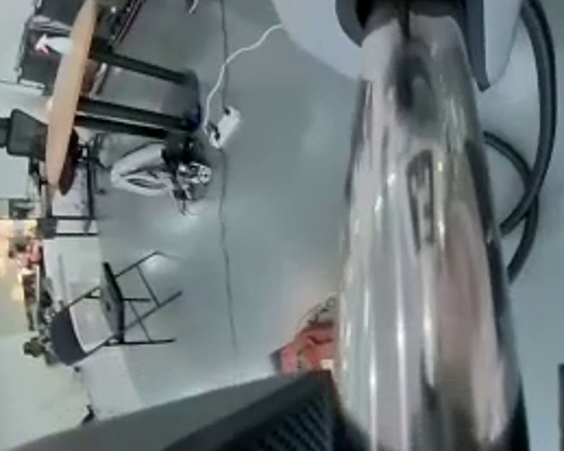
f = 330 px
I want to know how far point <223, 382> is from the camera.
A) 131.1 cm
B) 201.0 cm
B) 201.0 cm

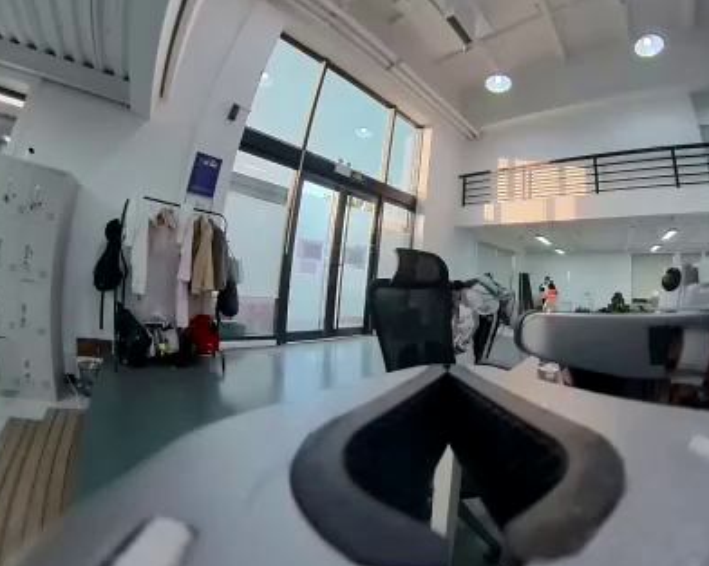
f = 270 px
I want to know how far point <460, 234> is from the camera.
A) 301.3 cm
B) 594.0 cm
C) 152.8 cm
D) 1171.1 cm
B) 594.0 cm

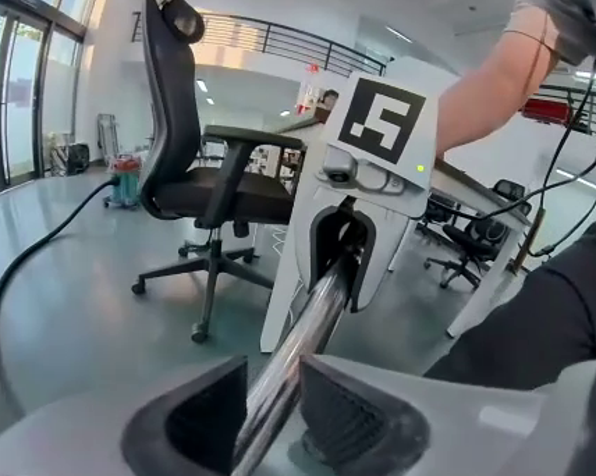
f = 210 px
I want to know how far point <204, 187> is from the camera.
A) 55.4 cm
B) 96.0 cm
A) 55.4 cm

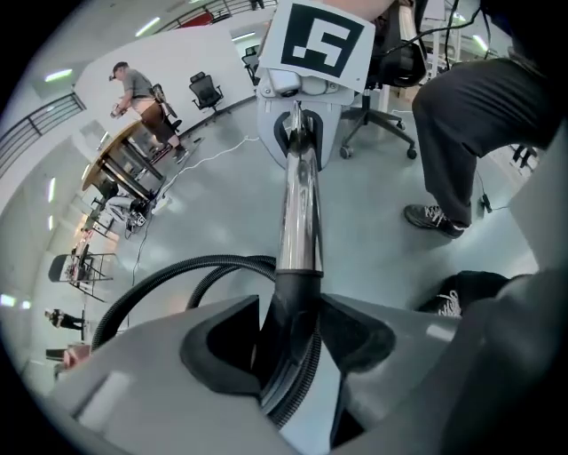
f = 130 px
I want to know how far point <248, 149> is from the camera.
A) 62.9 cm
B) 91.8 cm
B) 91.8 cm

